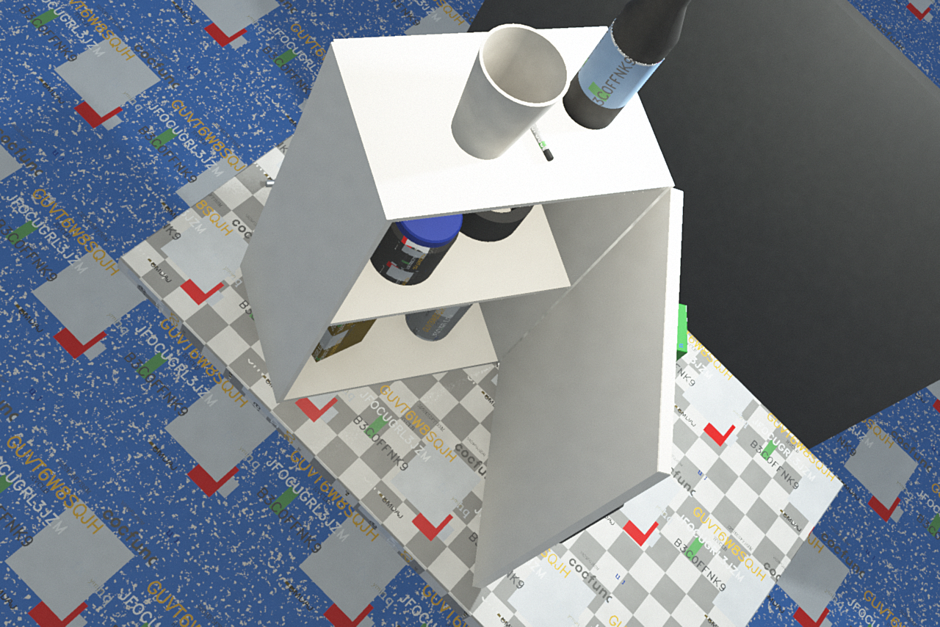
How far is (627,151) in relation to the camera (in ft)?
4.011

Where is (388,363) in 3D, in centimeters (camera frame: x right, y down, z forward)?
(-10.7, 6.5, 157.0)

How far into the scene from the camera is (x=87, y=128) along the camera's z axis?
254.0 centimetres

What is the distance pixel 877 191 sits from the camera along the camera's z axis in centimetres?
169.7

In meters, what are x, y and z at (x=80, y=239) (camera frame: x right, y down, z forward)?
(-0.797, -0.151, 2.431)

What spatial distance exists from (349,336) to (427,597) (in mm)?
1023

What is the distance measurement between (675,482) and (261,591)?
96.1cm

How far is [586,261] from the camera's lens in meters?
1.386

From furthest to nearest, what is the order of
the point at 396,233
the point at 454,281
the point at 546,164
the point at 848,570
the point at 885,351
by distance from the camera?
the point at 848,570
the point at 885,351
the point at 454,281
the point at 396,233
the point at 546,164

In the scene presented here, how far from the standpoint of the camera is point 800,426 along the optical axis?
82.69 inches

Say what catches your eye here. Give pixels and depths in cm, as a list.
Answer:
- cup (518, 75): 113.4 cm

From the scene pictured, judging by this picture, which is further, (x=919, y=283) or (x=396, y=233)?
(x=919, y=283)

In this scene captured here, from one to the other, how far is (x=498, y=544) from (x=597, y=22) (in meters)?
0.852

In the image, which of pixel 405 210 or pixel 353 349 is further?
pixel 353 349

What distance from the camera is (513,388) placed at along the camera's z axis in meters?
1.542

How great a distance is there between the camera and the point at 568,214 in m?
1.406

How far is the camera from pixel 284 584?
2.286m

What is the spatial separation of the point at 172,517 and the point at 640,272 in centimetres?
133.6
